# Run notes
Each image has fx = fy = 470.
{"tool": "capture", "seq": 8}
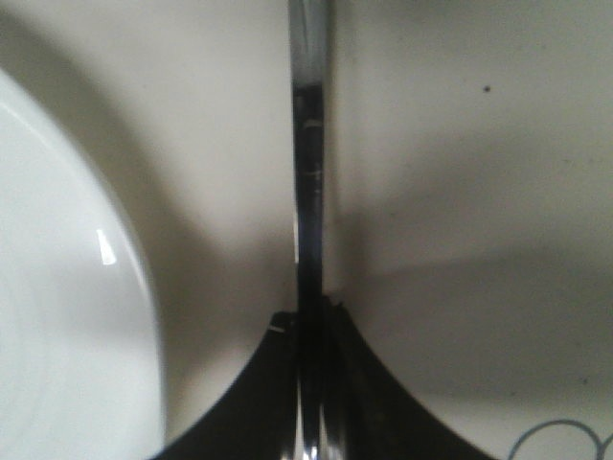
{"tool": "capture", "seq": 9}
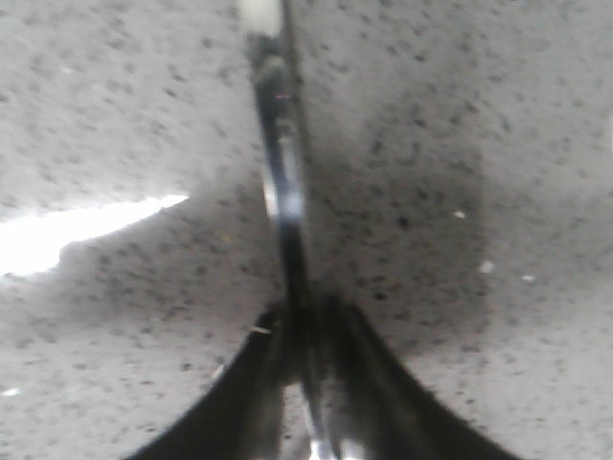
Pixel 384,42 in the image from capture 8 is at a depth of 11.1 cm.
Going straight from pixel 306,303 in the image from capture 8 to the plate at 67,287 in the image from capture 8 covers 6.3 cm.
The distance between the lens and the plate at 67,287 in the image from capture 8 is 12.4 cm.
